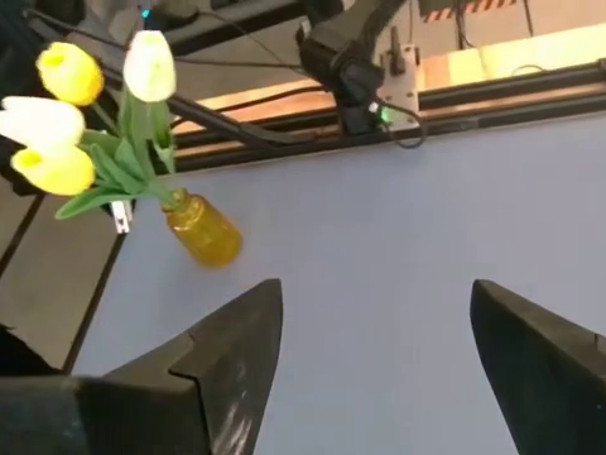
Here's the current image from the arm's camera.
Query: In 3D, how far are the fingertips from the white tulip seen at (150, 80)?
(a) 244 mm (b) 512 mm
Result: a
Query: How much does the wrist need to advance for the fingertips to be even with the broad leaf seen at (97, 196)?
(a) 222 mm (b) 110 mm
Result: a
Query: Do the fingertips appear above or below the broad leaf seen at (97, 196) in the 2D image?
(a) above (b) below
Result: b
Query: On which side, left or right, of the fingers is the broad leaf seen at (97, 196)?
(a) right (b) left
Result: b
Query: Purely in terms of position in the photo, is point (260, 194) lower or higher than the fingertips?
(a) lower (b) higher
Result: b
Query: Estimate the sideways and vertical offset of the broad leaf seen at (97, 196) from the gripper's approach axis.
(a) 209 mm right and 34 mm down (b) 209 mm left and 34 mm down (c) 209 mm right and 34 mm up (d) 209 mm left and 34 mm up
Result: b
